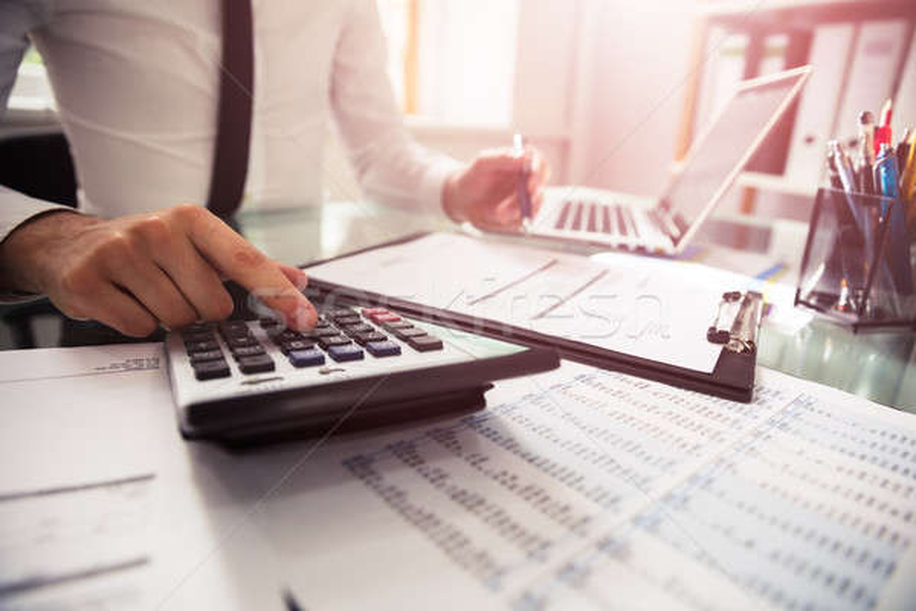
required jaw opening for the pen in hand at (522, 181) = 0.01 meters
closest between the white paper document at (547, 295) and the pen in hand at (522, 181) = The white paper document
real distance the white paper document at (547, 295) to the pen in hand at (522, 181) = 0.21 meters
